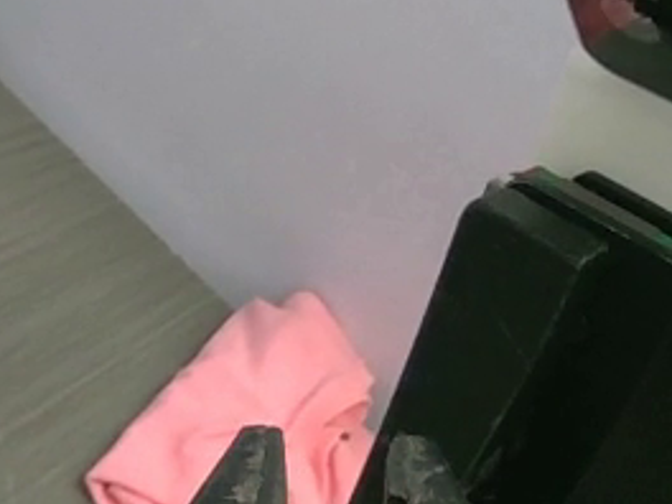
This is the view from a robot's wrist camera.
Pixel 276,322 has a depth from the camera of 72.3 centimeters.
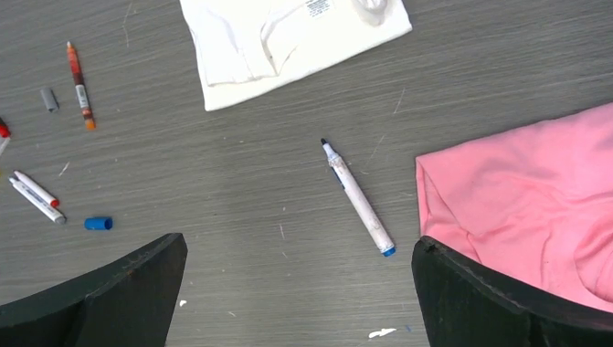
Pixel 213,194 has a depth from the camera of 45.9 centimeters.
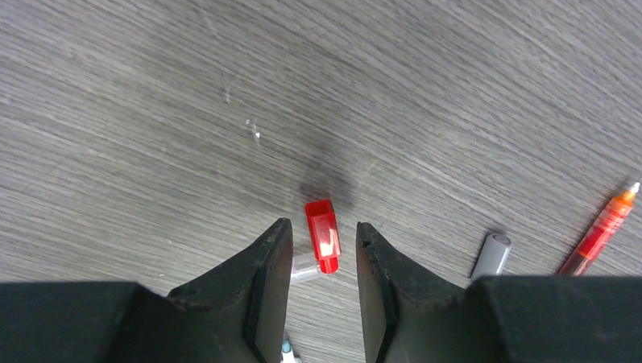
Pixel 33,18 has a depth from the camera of 11.7 centimeters.
